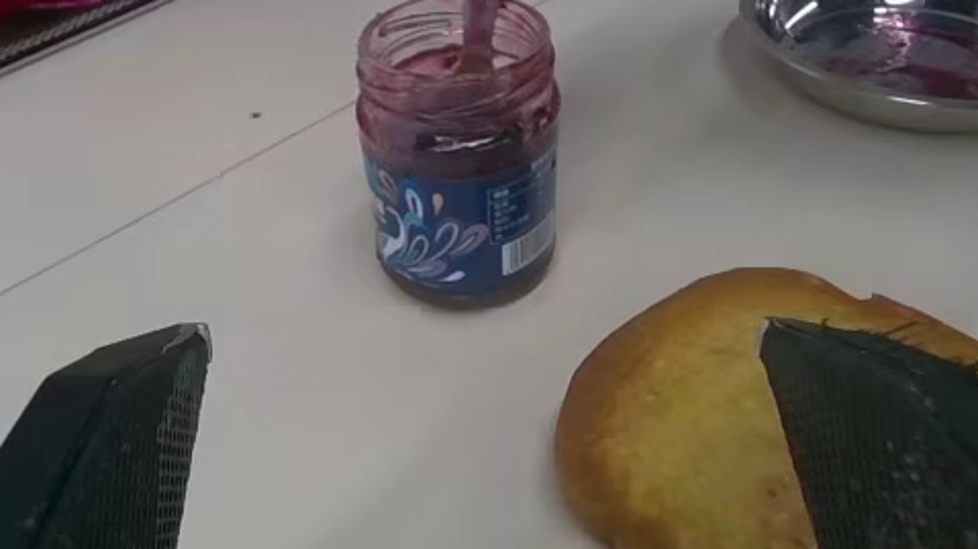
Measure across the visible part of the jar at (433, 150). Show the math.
True size ≈ 5.2 cm
Endpoints: (364, 150), (556, 150)
Size in pixels = 556 - 364 = 192 px
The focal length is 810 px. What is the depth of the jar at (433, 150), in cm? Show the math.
Depth = focal length * true size / size in pixels = 810 * 5.2 / 192 = 21.9 cm
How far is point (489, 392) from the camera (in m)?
0.222
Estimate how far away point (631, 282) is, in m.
0.248
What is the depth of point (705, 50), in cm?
34.7
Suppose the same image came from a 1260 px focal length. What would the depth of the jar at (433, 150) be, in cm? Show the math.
Depth = focal length * true size / size in pixels = 1260 * 5.2 / 192 = 34.1 cm
